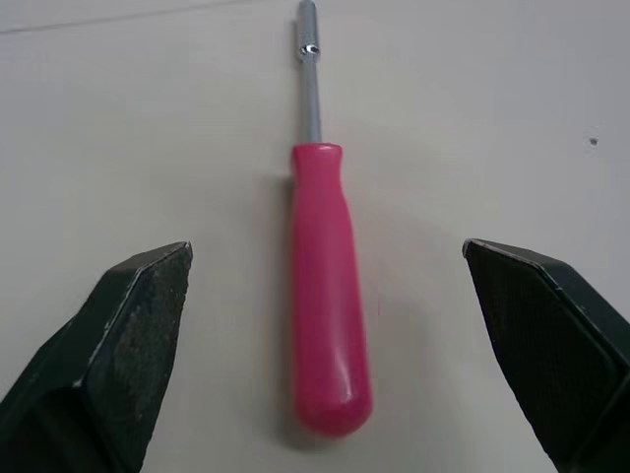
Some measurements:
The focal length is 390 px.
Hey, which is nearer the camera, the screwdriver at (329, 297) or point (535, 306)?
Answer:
point (535, 306)
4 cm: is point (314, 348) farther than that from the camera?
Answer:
Yes
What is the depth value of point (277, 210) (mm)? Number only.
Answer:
125
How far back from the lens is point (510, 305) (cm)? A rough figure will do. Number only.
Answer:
8
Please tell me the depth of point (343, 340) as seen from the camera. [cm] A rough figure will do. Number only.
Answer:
10
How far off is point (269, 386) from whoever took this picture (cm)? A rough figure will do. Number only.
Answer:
10
